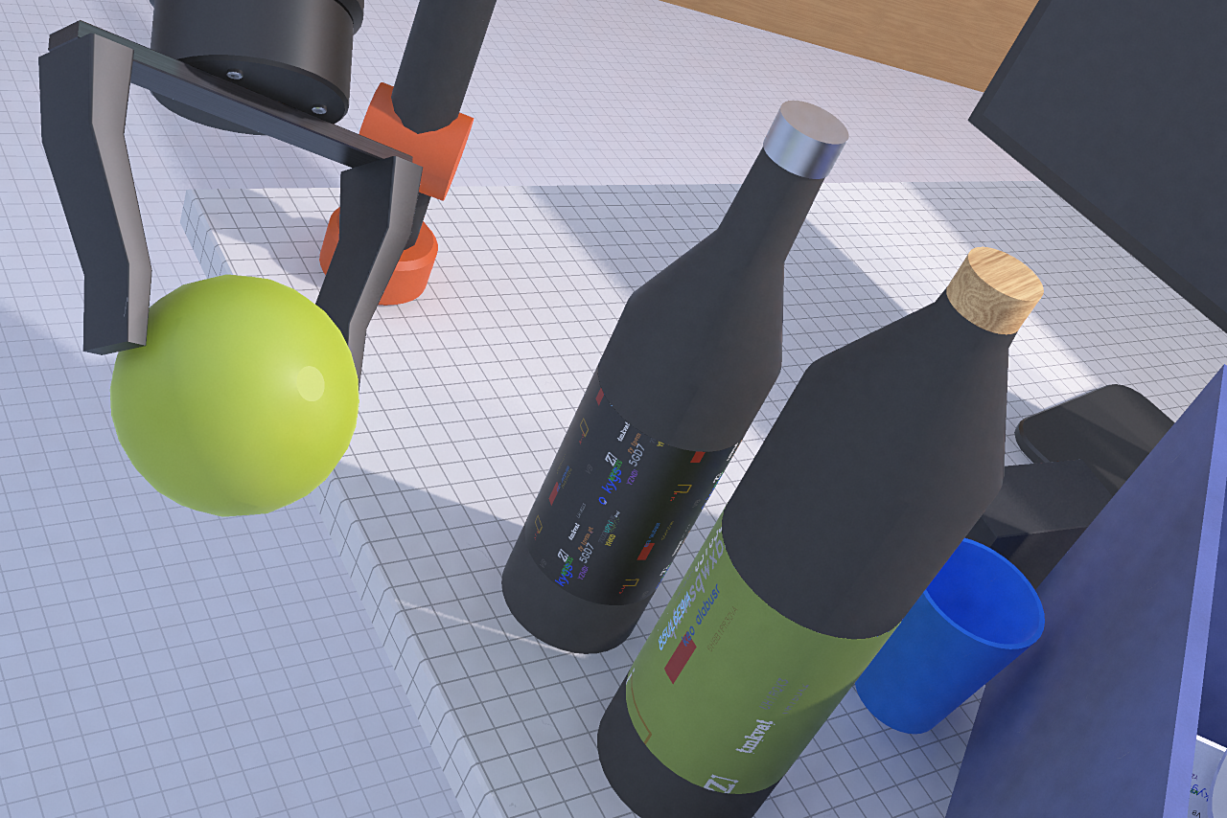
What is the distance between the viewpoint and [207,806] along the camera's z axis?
1.278 meters

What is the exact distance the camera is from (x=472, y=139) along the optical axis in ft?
7.484

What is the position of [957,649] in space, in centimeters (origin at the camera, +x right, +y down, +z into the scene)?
(17.2, 12.1, 70.4)

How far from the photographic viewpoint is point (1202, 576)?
22.52 inches

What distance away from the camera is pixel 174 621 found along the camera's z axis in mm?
1410

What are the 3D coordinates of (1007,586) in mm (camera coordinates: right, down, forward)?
(210, 95, 751)

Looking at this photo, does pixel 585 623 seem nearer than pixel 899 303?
Yes

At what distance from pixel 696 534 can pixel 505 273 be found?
0.778 ft

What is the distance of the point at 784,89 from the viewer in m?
2.845

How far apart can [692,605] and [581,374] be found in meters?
0.309

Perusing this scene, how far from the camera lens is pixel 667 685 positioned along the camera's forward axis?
2.039ft

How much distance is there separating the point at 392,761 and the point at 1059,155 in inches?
32.98

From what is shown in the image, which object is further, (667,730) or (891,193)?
(891,193)

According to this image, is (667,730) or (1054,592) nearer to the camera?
(667,730)

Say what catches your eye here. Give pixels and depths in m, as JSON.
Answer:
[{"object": "cup", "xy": [944, 651], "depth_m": 0.709}]

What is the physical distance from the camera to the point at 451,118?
2.644 feet

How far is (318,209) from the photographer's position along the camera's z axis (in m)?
0.919

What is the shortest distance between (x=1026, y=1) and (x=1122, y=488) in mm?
2553
